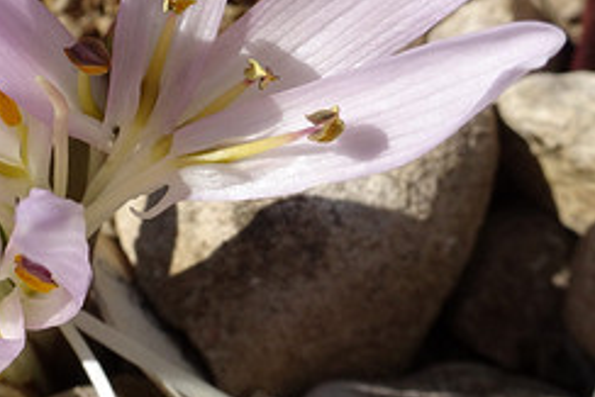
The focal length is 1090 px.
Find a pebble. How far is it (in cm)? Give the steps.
Location: (320, 269)
Endpoints: (164, 317), (481, 215)
Size in pixels = sqrt((481 - 164)^2 + (317 - 215)^2) = 333 px
Real size ≈ 2.5 cm
Distance = focal length * real size / size in pixels = 1090 * 2.5 / 333 = 8.2 cm
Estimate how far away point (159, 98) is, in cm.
7.0
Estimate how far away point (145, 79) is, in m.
0.07
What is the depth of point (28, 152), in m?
0.07
